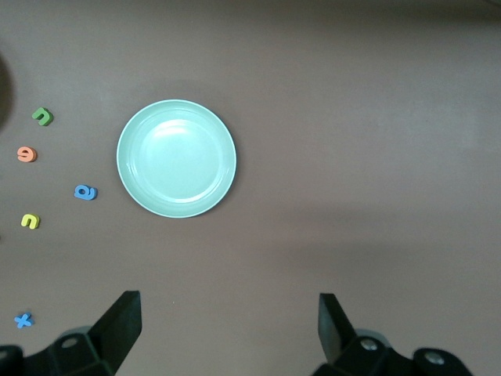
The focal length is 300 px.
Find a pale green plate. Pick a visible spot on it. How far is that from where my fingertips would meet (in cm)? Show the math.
Where the fingertips would meet: pixel (232, 299), depth ≈ 16.4 cm
Pale green plate: pixel (177, 157), depth ≈ 52.9 cm
Forward = object depth − fingertip depth = 52.9 − 16.4 = 36.5 cm
Right of the fingertips ≈ -12.0 cm
Down from the fingertips ≈ -11.5 cm
Straight-line distance = √(forward² + right² + down²) = √(36.5² + (-12.0)² + (-11.5)²) = 40.1 cm
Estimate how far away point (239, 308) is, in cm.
58.3
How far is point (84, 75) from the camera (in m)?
0.50
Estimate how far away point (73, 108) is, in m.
0.51
